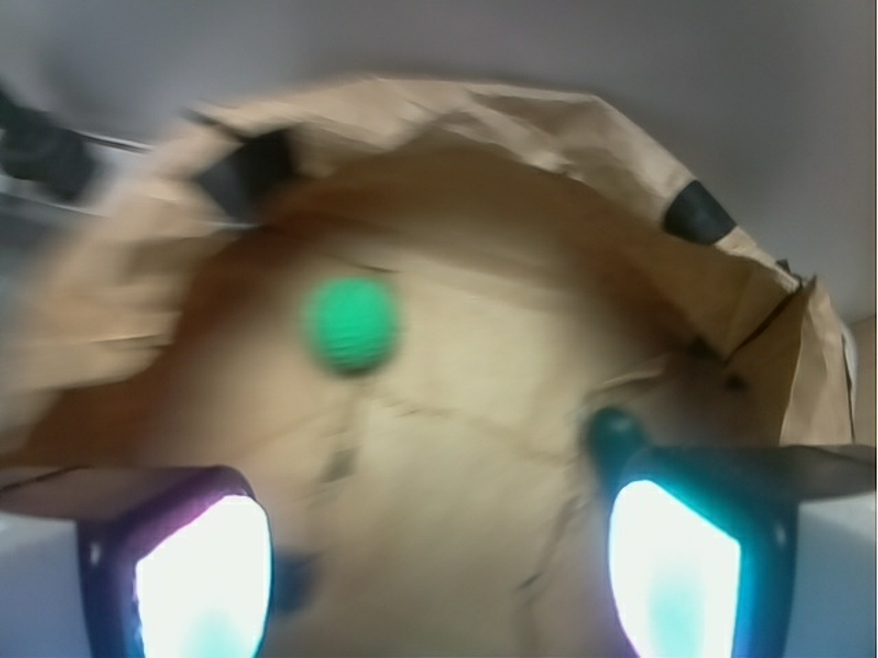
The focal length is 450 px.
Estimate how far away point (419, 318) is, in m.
0.23
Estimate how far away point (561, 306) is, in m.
0.22
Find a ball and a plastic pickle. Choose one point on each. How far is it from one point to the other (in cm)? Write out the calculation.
Ball: pixel (353, 324), depth ≈ 19.1 cm
Plastic pickle: pixel (613, 432), depth ≈ 20.0 cm
Difference across the image ≈ 12.5 cm
Depth difference = 20.0 − 19.1 = 0.9 cm
Total distance = √(difference across the image² + depth difference²) = √(12.5² + 0.9²) = 12.5 cm
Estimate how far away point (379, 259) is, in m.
0.23
